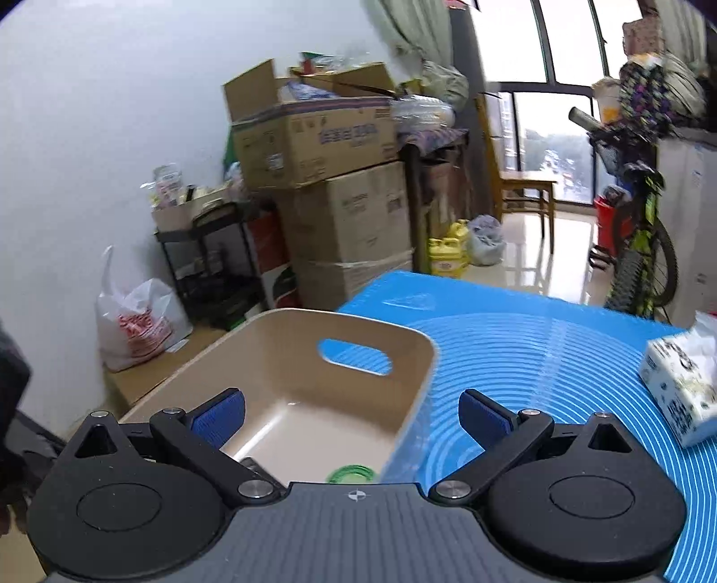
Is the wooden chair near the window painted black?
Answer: No, the chair near the window is a light brown wood colour.
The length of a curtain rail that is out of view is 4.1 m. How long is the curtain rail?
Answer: The curtain rail is 4.1 m long.
What's the distance to pixel (118, 404) from the camera position? No need to be exact. Tell me briefly.
Answer: I'd estimate 1020mm.
So how far is pixel (160, 194) from the mat seen at (538, 350)? No need to be exact. Tell me briefly.
Answer: The distance is about 1099mm.
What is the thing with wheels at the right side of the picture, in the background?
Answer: A bicycle
How far does pixel (322, 62) lie from the point of view of this shot? No need to be exact. Tell me briefly.
Answer: Close to 1327mm.
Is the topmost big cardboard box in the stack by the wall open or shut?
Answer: It is open, with its flaps sticking up.
What distance separates the mat seen at (538, 350) from the camera? No need to be exact. Tell me briefly.
Answer: That's 402mm.
